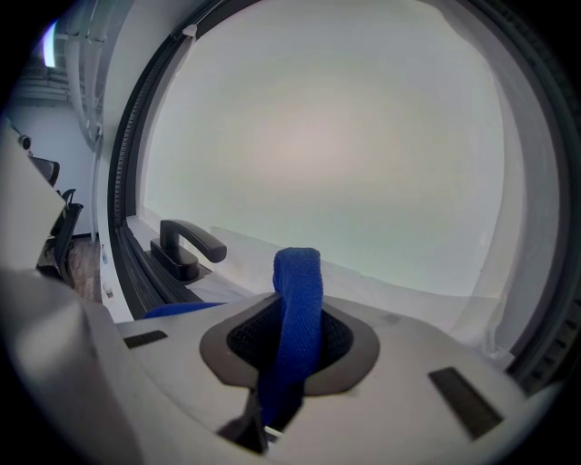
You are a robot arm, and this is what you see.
1. the spot at (265, 274) further than 12 inches from cam
No
2. Is the camera more than 3 inches away from the spot at (264, 122)?
Yes
3. nearer the camera? the spot at (249, 220) or the spot at (345, 129)
Reply in plain English.
Going with the spot at (345, 129).
4. The spot at (336, 167) — depth? Reply in plain English.
About 3.7 inches from the camera.
5. From where this photo was taken, how far away is the spot at (402, 205)? Reply in plain English.
About 3.1 inches from the camera.
6. What is the depth value of the spot at (374, 161)? Reply in plain English.
Somewhere near 3.3 inches.
7. What's the as-the-crow-flies distance from the spot at (345, 129) to the spot at (374, 161)? Reply in plain English.
Best guess: 1.3 inches.
